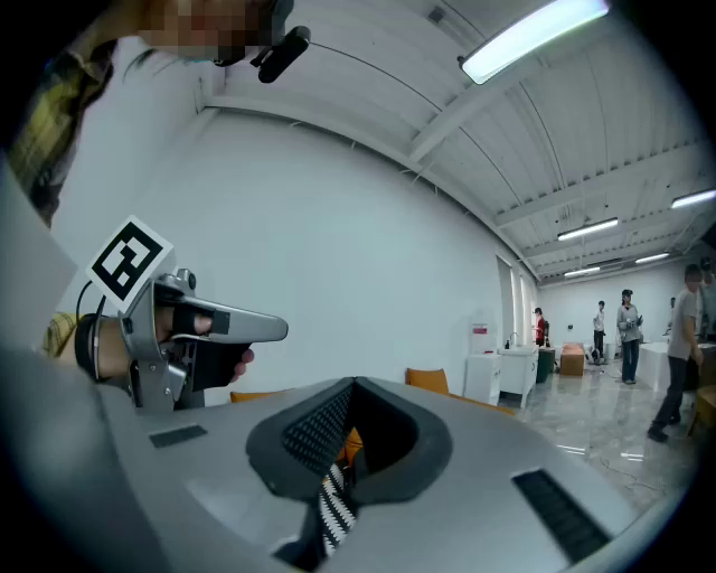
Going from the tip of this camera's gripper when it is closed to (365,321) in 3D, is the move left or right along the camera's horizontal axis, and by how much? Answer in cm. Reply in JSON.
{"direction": "right", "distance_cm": 5.0}

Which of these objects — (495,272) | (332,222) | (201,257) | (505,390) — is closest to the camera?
(201,257)

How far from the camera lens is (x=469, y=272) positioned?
1857 mm

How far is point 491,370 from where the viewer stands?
1.302m

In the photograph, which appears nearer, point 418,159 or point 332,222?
point 332,222

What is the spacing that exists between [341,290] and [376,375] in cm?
62.0

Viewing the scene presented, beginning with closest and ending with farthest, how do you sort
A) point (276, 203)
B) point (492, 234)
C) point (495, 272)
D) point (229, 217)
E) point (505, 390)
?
point (229, 217) → point (276, 203) → point (505, 390) → point (495, 272) → point (492, 234)

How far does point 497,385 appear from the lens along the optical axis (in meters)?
1.325

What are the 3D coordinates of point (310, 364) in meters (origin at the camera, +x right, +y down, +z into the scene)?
(-0.274, 0.414, 0.900)

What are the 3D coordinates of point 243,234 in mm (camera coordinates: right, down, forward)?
(-657, -325, 830)

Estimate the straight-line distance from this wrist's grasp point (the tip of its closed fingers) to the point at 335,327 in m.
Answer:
0.922

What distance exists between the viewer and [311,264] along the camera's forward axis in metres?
0.996

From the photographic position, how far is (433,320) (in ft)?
4.627

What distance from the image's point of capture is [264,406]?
6.3 centimetres

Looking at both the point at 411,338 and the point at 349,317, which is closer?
the point at 349,317

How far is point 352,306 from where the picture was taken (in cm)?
107.9

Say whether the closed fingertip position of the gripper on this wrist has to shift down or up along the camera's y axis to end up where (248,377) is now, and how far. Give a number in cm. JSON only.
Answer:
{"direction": "down", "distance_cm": 39.6}

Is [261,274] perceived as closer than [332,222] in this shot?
Yes

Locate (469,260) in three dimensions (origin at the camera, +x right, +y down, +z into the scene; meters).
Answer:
(1.401, -0.397, 1.909)

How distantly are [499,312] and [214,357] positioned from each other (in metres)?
3.141

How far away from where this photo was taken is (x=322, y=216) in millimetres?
1078

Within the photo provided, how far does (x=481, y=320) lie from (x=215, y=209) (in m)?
2.390

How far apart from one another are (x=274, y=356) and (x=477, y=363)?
5.954ft

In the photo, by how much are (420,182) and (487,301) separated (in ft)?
5.821

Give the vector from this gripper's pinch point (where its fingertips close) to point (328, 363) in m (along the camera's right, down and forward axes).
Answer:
(-0.172, 0.370, 0.841)

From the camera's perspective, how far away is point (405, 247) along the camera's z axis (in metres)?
1.387

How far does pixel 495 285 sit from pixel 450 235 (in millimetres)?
1288
